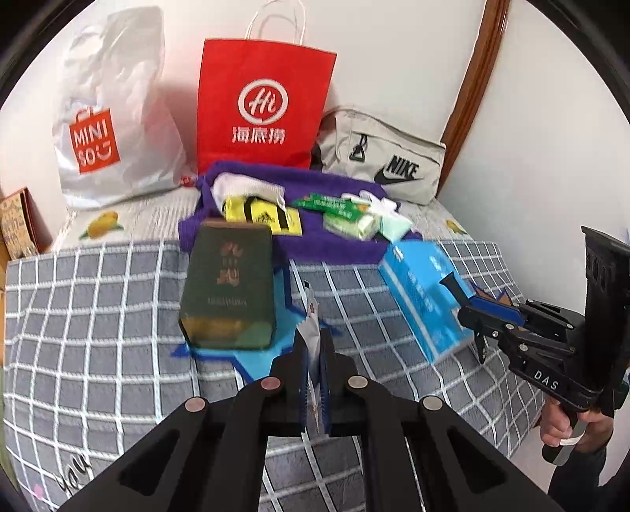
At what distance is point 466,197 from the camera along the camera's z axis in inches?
25.46

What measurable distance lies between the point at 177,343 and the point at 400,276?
26.8cm

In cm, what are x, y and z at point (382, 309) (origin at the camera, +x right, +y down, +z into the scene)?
(9.1, 4.5, 29.4)

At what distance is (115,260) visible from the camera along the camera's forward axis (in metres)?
0.223

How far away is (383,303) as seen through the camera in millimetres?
301

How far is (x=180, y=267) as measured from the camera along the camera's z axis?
0.253 meters

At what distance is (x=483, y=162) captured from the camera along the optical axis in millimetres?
552

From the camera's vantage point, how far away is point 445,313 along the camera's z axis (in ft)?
0.765

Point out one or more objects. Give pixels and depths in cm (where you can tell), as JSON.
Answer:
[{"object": "grey checked blanket", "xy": [99, 315]}, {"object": "purple towel", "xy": [335, 244], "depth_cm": 30.3}]

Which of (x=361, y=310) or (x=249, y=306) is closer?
(x=249, y=306)

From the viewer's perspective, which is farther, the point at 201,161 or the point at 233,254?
the point at 201,161

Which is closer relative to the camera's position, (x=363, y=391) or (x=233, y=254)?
(x=363, y=391)

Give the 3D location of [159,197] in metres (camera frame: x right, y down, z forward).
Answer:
(-0.261, -0.131, 0.343)

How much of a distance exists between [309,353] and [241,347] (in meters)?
0.135

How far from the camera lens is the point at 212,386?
185 mm

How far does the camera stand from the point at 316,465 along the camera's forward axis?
6.19 inches

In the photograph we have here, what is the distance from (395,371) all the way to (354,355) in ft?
0.166

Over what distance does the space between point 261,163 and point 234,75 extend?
180 mm
